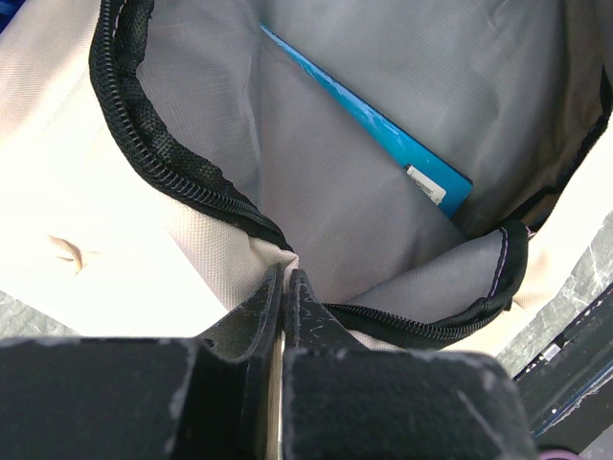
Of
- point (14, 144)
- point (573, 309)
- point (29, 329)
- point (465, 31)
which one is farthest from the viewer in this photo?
point (573, 309)

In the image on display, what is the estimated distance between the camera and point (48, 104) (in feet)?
0.742

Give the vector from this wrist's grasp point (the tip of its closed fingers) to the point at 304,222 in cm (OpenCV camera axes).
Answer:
(0.5, -2.4, 9.8)

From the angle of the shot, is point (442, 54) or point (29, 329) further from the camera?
point (29, 329)

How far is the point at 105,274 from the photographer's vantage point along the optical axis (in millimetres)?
257

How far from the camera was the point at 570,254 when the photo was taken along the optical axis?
0.212m

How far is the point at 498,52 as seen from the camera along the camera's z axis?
0.834ft

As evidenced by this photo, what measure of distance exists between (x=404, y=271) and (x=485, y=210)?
78 mm

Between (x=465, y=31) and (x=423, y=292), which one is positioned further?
(x=465, y=31)

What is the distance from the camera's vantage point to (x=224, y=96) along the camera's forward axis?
211 millimetres

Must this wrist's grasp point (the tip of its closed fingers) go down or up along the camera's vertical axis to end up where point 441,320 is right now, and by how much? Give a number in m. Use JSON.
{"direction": "down", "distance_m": 0.028}

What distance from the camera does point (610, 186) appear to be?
0.669ft

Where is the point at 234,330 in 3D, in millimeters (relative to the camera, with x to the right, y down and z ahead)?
(-16, 22, 85)

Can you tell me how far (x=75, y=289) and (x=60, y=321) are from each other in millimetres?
34

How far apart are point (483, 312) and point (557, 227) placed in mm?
69

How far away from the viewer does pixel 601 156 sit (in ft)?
0.669

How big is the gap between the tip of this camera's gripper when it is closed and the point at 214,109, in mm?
113

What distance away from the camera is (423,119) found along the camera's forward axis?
0.258 metres

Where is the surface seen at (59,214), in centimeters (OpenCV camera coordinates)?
(-15.9, -1.2, 24.1)

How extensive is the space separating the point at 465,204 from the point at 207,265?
0.656 ft

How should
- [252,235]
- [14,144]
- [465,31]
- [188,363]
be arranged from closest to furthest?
[188,363], [252,235], [14,144], [465,31]

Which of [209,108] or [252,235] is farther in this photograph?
[209,108]

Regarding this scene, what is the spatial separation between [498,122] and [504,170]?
0.111 ft

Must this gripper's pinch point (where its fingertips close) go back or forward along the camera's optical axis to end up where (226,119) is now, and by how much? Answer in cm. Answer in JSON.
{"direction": "forward", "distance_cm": 6.2}

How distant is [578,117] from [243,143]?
0.725 feet

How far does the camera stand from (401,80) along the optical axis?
10.10 inches

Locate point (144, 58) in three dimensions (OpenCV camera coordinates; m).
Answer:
(-0.080, -0.086, 0.185)
